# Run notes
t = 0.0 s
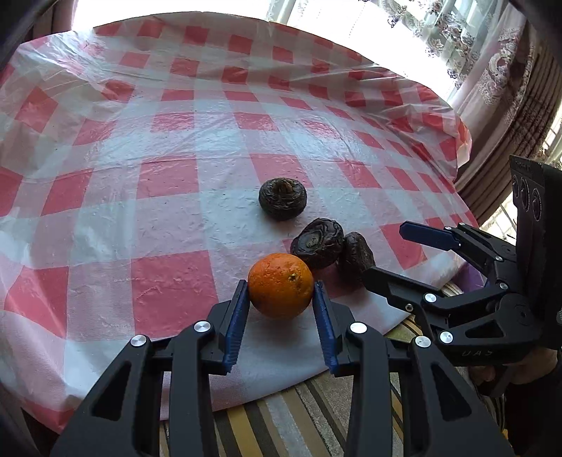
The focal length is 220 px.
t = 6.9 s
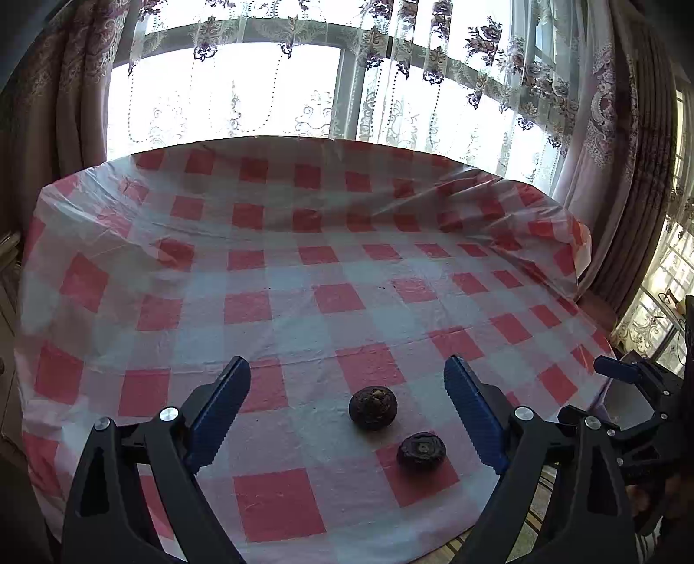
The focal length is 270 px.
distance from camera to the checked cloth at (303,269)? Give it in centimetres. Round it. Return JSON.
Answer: {"answer_cm": 38}
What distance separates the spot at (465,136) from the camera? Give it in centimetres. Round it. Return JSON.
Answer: {"answer_cm": 67}
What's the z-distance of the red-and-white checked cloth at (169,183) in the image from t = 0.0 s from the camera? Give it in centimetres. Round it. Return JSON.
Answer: {"answer_cm": 17}
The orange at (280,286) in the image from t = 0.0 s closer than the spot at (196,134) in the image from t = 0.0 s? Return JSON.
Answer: {"answer": true}
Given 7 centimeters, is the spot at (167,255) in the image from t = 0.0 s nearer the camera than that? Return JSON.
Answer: {"answer": false}
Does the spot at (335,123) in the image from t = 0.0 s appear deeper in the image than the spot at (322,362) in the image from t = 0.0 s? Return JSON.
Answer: {"answer": true}
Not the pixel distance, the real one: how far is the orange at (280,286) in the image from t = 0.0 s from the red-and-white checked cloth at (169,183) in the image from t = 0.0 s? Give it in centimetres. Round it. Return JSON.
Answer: {"answer_cm": 14}
